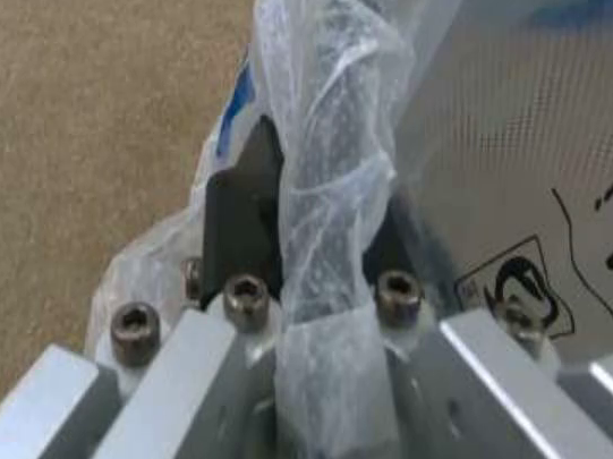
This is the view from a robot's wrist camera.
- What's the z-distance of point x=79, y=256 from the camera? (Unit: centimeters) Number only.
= 36.0
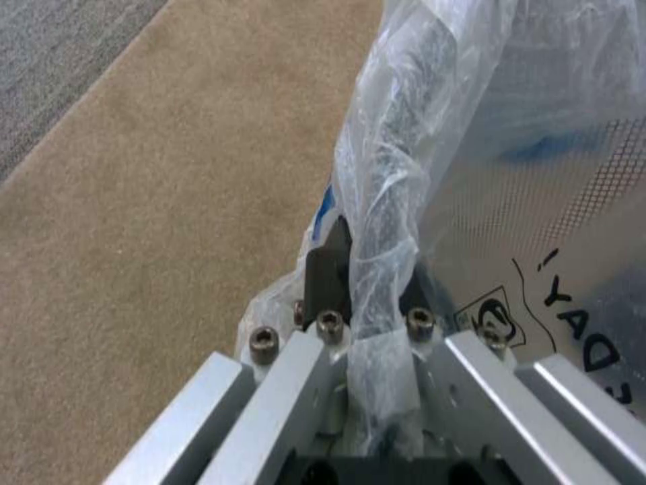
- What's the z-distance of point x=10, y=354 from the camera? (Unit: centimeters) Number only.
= 31.4
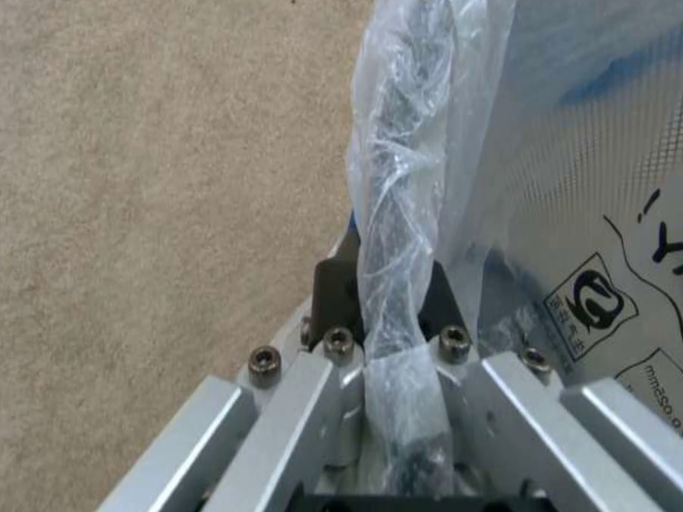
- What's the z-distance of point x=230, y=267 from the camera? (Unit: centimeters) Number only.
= 33.0
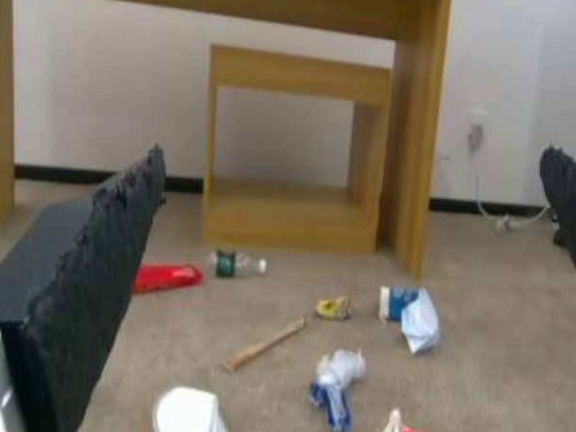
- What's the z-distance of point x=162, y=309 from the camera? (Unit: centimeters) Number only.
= 112.9
